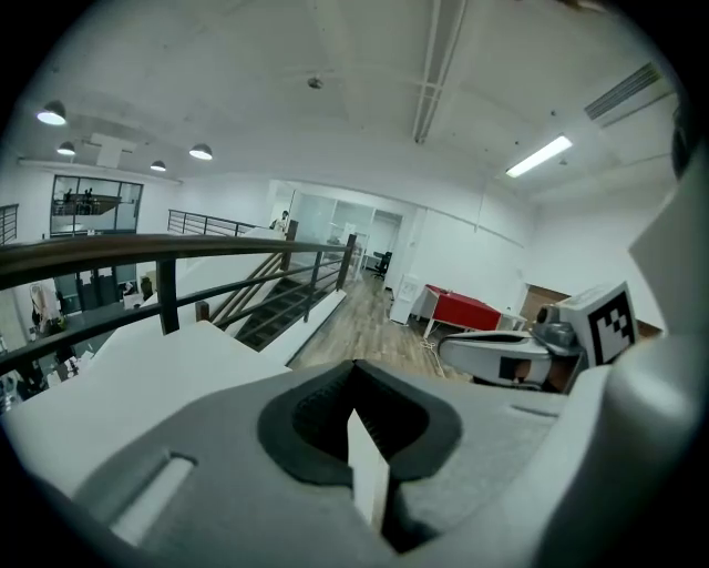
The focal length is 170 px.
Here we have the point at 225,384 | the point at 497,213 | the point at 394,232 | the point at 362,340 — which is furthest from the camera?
the point at 394,232

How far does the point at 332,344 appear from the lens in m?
1.824

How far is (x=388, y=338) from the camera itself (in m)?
2.259

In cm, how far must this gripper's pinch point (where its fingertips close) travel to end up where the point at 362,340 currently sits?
208.9

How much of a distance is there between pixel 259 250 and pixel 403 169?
10.488 ft

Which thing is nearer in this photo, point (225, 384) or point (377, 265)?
point (225, 384)

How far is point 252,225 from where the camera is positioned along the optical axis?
12.333ft

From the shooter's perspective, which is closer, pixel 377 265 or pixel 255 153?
pixel 255 153

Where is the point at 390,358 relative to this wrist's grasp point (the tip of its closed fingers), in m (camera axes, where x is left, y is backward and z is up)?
(-0.413, -1.691, -0.852)

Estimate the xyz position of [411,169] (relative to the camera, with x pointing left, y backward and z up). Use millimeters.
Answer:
(-1113, -2793, 2161)

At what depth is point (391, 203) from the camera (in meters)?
4.434

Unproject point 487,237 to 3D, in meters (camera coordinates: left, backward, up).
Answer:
(-2.684, -2.771, 0.856)

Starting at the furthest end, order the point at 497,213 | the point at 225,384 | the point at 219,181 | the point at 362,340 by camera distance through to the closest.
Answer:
the point at 219,181
the point at 497,213
the point at 362,340
the point at 225,384

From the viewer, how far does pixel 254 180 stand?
11.836ft

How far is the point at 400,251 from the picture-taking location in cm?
470.5

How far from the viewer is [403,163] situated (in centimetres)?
279.7

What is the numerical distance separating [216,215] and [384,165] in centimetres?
483.3

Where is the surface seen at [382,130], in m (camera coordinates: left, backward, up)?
(-0.587, -2.709, 3.076)

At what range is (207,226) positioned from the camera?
399.5cm

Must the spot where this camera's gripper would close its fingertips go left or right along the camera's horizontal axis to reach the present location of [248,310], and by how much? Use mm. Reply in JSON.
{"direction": "left", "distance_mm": 623}

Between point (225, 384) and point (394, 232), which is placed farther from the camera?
point (394, 232)

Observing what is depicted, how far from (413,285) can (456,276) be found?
108.1cm

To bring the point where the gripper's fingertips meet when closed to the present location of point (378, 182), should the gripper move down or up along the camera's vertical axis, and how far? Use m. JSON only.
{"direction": "up", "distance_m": 1.960}

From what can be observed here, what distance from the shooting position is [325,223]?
525.5 centimetres

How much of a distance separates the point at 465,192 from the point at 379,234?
363.8 centimetres

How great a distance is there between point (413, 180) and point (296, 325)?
3.195 m

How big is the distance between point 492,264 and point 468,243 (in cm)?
71.1
